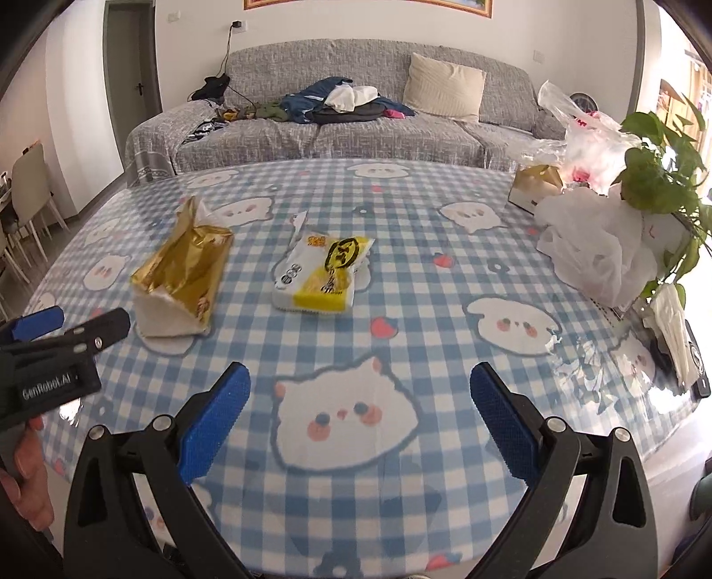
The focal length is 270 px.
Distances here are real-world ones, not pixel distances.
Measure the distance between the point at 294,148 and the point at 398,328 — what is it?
91.5 cm

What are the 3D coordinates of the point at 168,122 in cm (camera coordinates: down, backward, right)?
(-72.6, -79.8, -84.4)

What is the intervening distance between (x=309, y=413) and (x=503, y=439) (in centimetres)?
13.8

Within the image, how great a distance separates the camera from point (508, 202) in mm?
419

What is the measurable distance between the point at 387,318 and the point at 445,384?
0.252 ft

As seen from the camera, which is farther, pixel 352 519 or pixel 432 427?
pixel 432 427

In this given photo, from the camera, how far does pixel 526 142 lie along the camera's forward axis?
107.0 centimetres

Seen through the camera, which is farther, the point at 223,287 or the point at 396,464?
the point at 223,287

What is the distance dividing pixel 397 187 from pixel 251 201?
0.231 meters

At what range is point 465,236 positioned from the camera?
334mm

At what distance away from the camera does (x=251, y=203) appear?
376 mm

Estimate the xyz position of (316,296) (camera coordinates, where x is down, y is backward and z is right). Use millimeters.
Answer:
(5, -227, -39)

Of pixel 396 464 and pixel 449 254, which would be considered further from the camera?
pixel 449 254

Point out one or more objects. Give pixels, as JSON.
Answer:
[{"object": "potted plant", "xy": [659, 169]}]

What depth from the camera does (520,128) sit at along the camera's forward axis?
1.282m

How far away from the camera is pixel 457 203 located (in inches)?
15.50

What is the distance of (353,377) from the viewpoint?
198mm

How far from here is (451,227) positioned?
34.5cm
